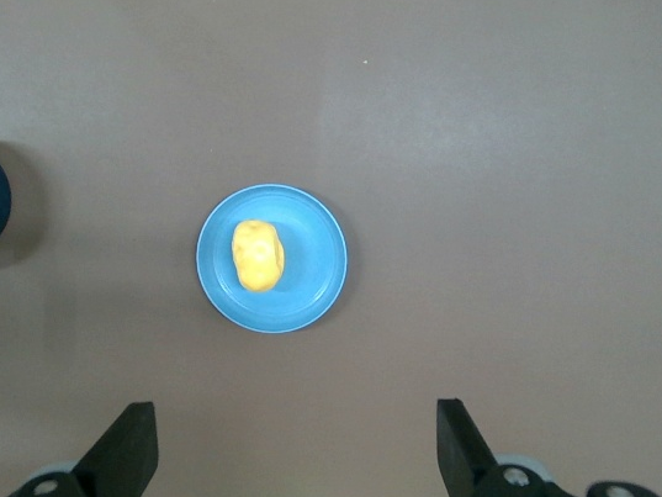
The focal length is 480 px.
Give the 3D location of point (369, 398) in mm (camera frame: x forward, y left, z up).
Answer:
(680, -54, -212)

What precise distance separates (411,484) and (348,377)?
7.31 inches

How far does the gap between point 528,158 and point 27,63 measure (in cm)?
67.4

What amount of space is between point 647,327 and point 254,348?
543 millimetres

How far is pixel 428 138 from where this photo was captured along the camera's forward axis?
62.2 centimetres

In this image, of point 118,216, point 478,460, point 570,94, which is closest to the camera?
point 478,460

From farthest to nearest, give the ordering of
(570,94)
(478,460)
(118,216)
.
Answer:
(118,216)
(570,94)
(478,460)

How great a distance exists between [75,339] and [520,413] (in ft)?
2.102

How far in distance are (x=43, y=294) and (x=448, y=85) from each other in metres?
0.625

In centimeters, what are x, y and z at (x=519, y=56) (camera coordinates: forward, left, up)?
(60.2, -24.2, 24.7)

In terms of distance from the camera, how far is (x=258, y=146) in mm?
629

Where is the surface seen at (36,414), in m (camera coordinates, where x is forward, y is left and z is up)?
(0.698, 0.432, -0.244)

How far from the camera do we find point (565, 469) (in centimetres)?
68.9

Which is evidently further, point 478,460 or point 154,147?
point 154,147

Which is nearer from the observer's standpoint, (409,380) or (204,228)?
(204,228)

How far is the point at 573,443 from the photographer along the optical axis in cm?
68.2

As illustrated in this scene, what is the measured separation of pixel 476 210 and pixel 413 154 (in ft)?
0.368

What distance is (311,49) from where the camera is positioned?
1.995 feet

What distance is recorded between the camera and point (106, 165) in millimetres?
639

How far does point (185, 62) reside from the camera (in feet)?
2.016

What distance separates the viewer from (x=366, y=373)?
0.674 metres

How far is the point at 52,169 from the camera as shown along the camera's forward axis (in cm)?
64.1

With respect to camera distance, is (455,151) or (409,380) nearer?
(455,151)
